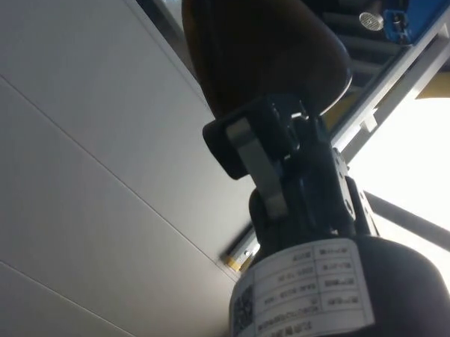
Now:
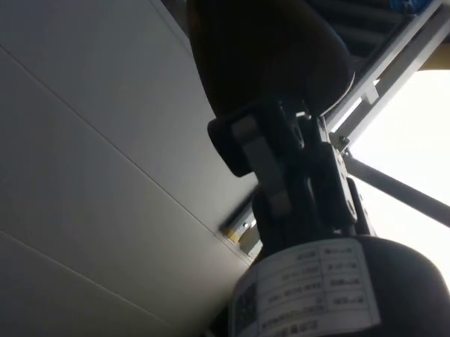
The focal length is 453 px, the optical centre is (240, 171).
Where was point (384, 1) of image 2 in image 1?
[380, 32]
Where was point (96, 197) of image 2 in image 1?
[96, 225]
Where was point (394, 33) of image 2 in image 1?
[390, 63]
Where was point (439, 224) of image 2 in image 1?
[441, 251]
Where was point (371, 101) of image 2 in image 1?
[369, 129]
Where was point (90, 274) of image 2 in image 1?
[89, 304]
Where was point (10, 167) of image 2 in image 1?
[11, 194]
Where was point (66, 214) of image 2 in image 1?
[66, 241]
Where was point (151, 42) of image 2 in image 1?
[152, 71]
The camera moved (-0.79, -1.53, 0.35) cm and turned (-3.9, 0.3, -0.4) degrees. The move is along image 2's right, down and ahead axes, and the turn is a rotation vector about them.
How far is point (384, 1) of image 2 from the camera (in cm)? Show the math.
In image 1: (380, 32)
Lens distortion: small
Corrected for the turn = (380, 32) rotated by (3.9, -0.3, 0.4) degrees = (382, -1)
Parallax in x = 382 - 384 = -2 px, too small to triangulate
Estimated depth ≈ 243.7 cm
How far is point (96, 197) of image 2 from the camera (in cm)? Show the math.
In image 1: (96, 225)
Lens distortion: small
Corrected for the turn = (96, 225) rotated by (3.9, -0.3, 0.4) degrees = (94, 193)
Parallax in y = 193 - 197 = -4 px, too small to triangulate
Estimated depth ≈ 147.1 cm
